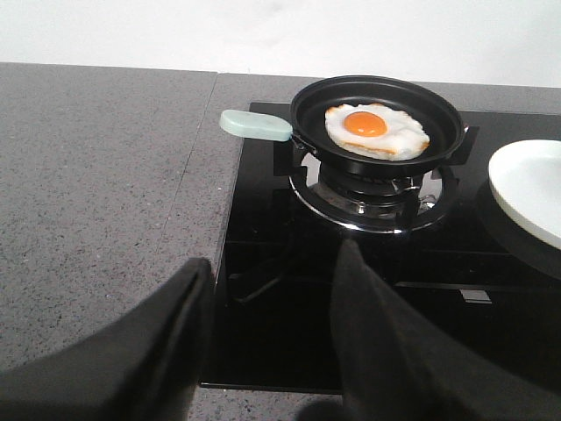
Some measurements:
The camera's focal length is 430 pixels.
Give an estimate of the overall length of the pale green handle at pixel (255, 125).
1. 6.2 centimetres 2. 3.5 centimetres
1
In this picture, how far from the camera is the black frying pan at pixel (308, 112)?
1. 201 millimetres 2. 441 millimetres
2
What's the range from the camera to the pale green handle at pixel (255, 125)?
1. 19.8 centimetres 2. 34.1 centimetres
2
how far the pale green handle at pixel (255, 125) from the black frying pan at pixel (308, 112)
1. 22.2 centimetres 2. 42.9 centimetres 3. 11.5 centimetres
3
